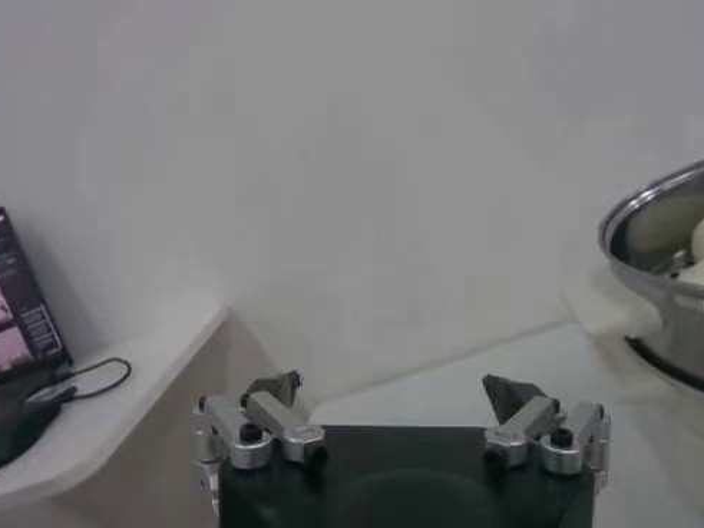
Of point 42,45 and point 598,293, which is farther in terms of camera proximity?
point 42,45

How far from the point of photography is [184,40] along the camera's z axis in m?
0.627

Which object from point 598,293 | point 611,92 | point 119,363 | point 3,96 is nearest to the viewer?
point 598,293

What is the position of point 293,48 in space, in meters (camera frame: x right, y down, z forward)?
(-0.075, -0.279, 0.614)

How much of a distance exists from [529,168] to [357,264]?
0.271 metres

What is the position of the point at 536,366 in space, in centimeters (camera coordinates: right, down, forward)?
(24.3, 13.5, 60.6)

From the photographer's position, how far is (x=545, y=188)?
0.625m

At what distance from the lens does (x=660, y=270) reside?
395 mm

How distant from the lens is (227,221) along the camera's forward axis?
690mm

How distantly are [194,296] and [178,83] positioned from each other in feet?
0.993

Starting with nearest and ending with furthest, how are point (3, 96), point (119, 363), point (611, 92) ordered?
point (611, 92) → point (119, 363) → point (3, 96)

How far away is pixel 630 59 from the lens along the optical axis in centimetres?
56.7

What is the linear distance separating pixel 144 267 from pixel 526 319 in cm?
57.5

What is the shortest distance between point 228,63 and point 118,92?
16.1 centimetres

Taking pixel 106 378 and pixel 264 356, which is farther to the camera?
pixel 264 356

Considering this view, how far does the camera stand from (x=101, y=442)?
0.423 meters

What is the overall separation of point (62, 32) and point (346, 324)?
553 millimetres

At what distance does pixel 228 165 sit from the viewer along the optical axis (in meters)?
0.667

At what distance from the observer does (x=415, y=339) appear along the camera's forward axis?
705mm

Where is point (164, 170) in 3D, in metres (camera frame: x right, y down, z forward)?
(-0.264, -0.132, 0.679)

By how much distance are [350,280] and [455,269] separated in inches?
5.99

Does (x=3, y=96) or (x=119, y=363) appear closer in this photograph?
(x=119, y=363)

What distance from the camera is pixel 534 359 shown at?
61.9 centimetres
